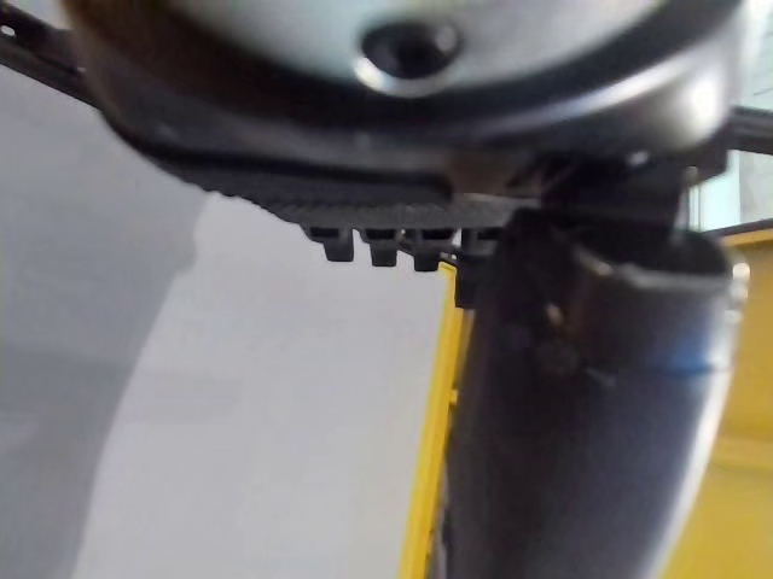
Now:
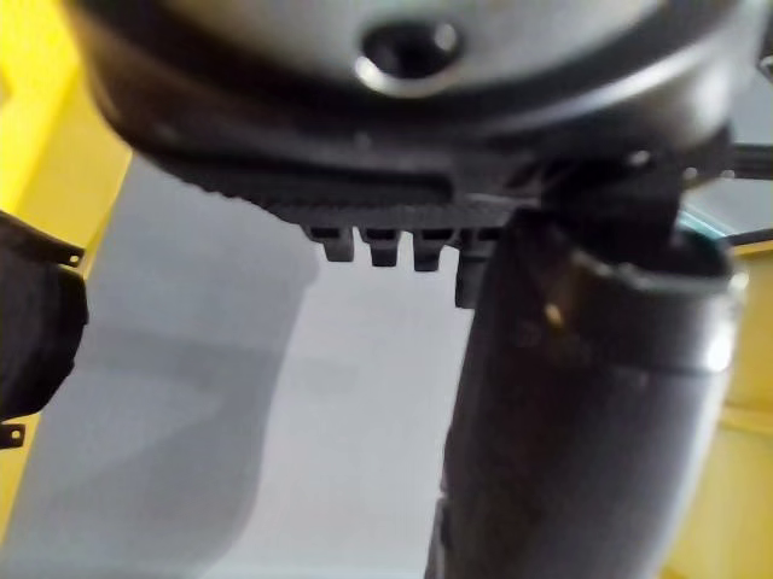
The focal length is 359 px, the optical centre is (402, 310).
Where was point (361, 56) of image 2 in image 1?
moved
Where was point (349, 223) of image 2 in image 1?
on the gripper
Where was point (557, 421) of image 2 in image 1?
on the gripper
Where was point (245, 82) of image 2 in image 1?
on the gripper
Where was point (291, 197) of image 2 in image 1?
on the gripper
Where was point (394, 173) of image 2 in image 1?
on the gripper
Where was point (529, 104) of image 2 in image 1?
on the gripper
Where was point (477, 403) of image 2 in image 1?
on the gripper
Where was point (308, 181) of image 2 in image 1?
on the gripper
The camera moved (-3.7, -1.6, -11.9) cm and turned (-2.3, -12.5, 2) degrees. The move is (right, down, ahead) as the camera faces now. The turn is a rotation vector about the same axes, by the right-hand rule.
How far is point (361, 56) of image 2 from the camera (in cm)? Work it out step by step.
Same point in image 1: it moved, so can't triangulate
Depth by eye ≈ 4.2 cm
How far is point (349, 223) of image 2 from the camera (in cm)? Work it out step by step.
Same point in image 1: it moves with the camera, so can't triangulate
Depth by eye ≈ 8.5 cm
